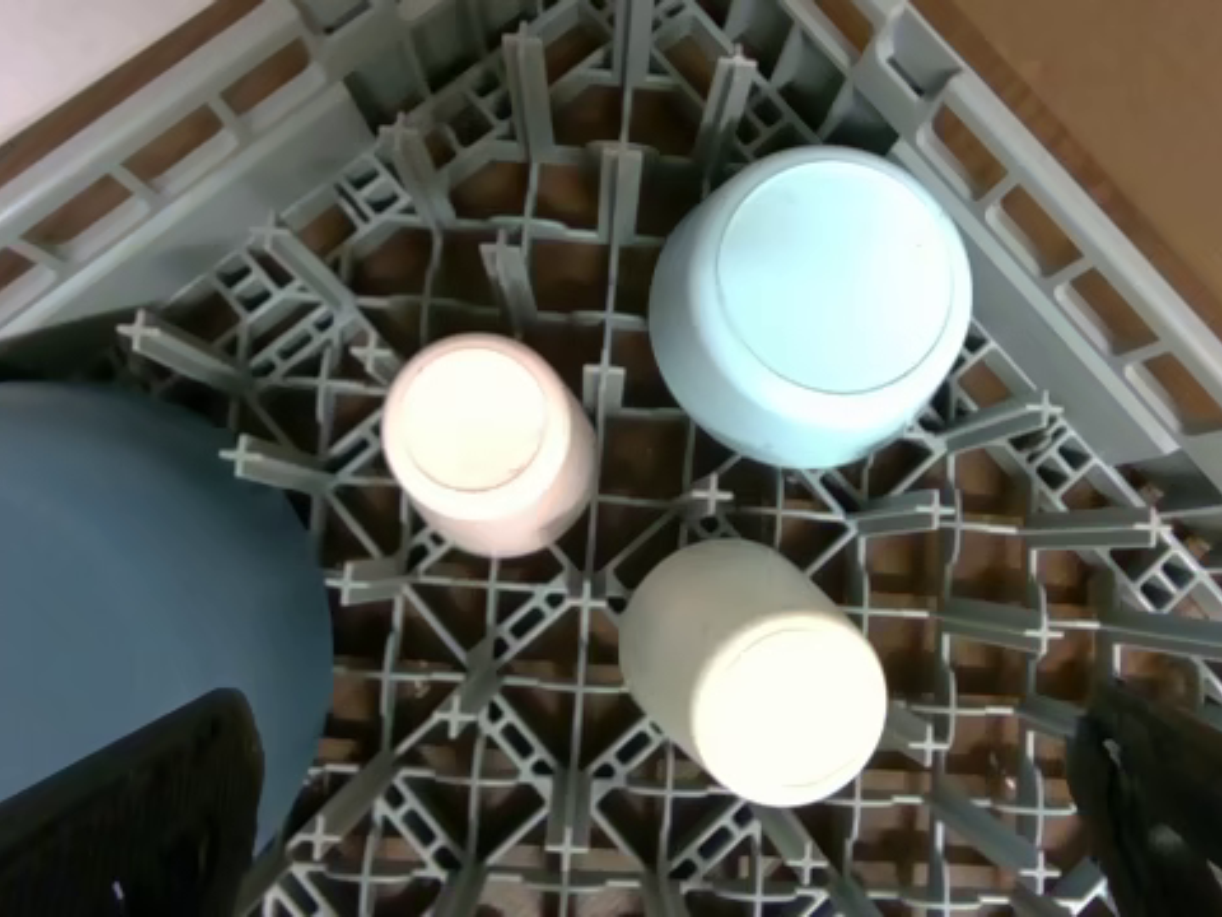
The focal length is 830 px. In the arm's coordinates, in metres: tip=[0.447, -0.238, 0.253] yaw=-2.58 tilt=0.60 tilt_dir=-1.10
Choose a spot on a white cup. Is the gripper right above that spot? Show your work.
White cup: at (747, 661)
Where the gripper would land: (616, 644)
Error right in the picture ≈ 0.034 m
Error up in the picture ≈ 0.001 m
Picture right, in the arm's axes = (cos(yaw), sin(yaw)) = (cos(-2.58), sin(-2.58)) = (-0.846, -0.533)
Picture up, in the arm's axes = (-sin(yaw), cos(yaw)) = (0.533, -0.846)
Move = error right * picture right + error up * picture up = 0.034 * (-0.846, -0.533) + 0.001 * (0.533, -0.846) = (-0.028, -0.019) m
Target = tip + move = (0.447, -0.238) + (-0.028, -0.019) = (0.419, -0.257) m
Length of the move = sqrt((-0.028)^2 + (-0.019)^2) = 0.034 m
Lined up (within 0.02 m)? 0.034 >= 0.02, so no
